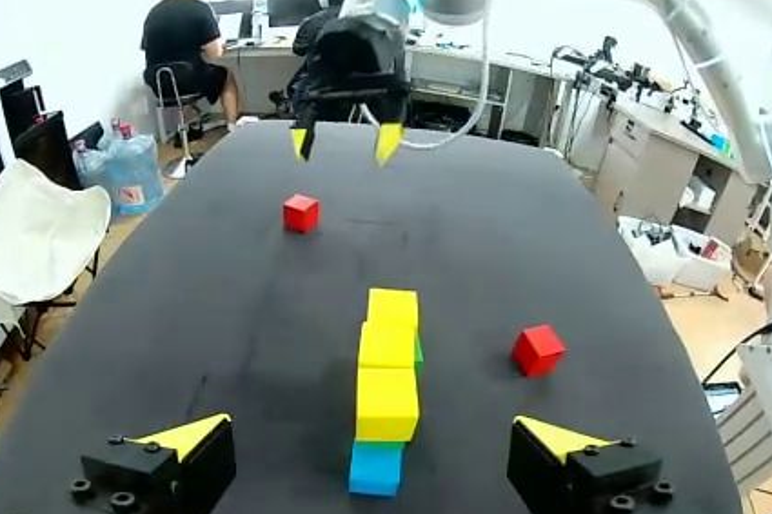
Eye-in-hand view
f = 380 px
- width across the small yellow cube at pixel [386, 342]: 3.1cm
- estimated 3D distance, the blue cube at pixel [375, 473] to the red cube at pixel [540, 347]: 17.0cm
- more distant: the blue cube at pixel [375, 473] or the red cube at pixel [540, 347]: the red cube
